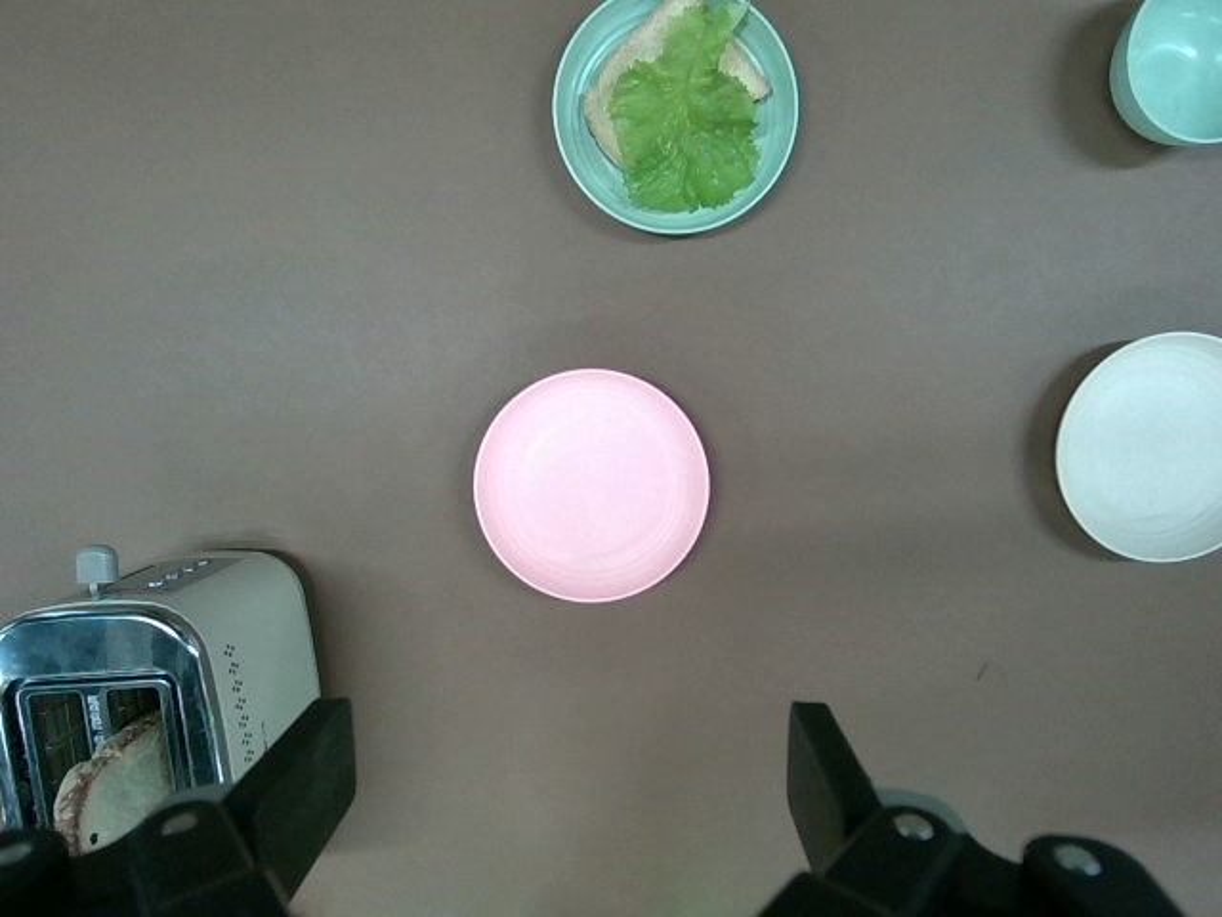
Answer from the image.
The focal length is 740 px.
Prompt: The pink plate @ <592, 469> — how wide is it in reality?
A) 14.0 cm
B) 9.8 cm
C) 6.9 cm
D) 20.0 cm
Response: D)

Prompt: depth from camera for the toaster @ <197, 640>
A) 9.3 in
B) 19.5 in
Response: B)

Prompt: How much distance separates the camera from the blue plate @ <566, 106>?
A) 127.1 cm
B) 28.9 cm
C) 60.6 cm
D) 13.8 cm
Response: C)

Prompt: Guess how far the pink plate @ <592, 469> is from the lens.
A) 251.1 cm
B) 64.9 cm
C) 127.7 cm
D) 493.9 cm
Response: B)

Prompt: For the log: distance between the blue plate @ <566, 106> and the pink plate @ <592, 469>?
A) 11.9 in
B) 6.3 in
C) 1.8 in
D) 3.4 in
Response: A)

